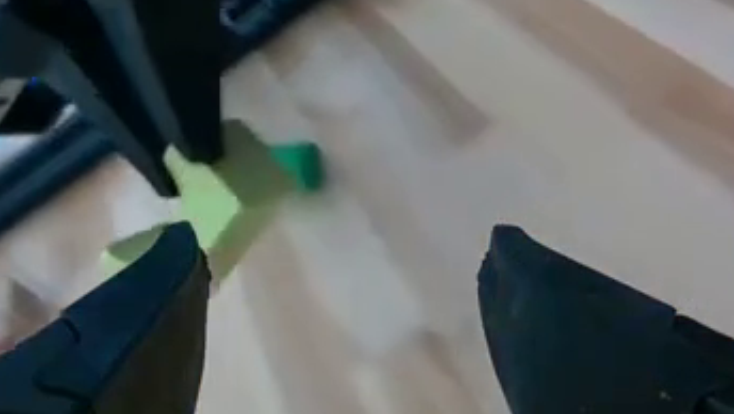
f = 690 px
depth from camera for point (391, 304)
[a] 52.6 centimetres
[b] 78.6 centimetres
[c] 35.1 centimetres
[d] 23.5 centimetres
Answer: c
How far into the scene is point (432, 195), counting from the camera?
[a] 21.6 centimetres
[b] 37.9 centimetres
Answer: b
Estimate the depth separation of point (570, 171) relative to point (274, 178).
[a] 25.9 centimetres
[b] 5.4 centimetres
[c] 9.1 centimetres
[d] 15.3 centimetres
Answer: d
Depth comparison between point (325, 146) and point (730, 190): which is farther?
[a] point (325, 146)
[b] point (730, 190)
Answer: a
Depth estimate for point (651, 56), please.
[a] 36.8 centimetres
[b] 54.6 centimetres
Answer: a
